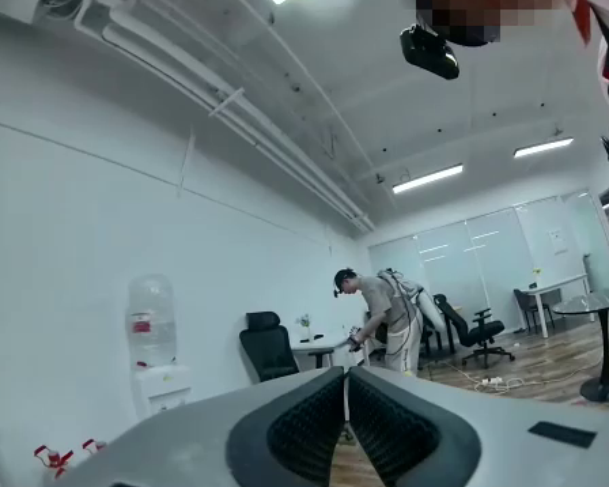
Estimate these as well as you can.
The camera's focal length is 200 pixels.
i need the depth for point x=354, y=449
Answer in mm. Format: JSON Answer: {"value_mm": 997}
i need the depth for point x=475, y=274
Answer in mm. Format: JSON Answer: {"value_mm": 3060}
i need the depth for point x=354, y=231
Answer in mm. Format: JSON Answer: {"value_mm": 4816}
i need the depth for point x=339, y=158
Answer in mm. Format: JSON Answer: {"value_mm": 3681}
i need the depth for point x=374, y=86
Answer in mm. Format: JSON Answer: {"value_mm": 2236}
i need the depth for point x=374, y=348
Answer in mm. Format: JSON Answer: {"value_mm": 3753}
